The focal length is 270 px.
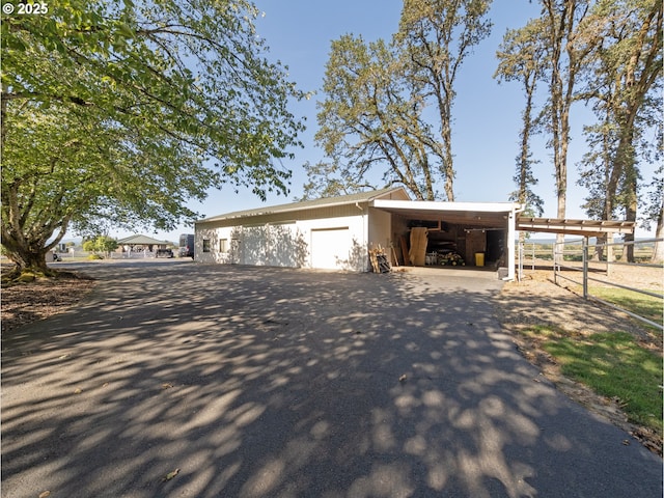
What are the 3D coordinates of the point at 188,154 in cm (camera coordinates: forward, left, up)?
(727, 389, 257)

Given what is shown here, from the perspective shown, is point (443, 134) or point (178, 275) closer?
point (178, 275)

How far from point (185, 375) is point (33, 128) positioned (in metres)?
7.34

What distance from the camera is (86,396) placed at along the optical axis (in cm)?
249

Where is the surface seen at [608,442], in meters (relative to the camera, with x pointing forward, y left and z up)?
(1.97, -2.02, -1.42)

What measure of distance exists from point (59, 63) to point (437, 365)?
273 inches

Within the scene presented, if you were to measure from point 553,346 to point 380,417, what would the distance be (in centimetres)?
303

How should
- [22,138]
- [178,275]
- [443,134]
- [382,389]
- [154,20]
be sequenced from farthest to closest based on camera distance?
[443,134] → [178,275] → [22,138] → [154,20] → [382,389]

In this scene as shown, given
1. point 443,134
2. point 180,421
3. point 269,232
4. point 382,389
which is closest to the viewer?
point 180,421

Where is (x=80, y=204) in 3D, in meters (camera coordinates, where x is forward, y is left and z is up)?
(10.09, 9.45, 1.66)

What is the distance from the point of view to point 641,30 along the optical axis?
13977 millimetres

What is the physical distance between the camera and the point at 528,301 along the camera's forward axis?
6.40m

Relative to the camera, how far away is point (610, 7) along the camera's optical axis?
44.9ft

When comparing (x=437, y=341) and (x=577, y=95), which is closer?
(x=437, y=341)

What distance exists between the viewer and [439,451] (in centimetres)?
187

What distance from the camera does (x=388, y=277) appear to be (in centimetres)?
1075

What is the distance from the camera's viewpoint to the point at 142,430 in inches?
81.0

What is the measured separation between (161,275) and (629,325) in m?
14.8

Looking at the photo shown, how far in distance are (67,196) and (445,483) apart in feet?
44.1

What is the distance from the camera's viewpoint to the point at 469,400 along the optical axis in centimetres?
247

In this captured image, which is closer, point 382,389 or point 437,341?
point 382,389

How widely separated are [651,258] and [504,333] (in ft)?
66.2

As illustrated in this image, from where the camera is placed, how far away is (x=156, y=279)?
420 inches
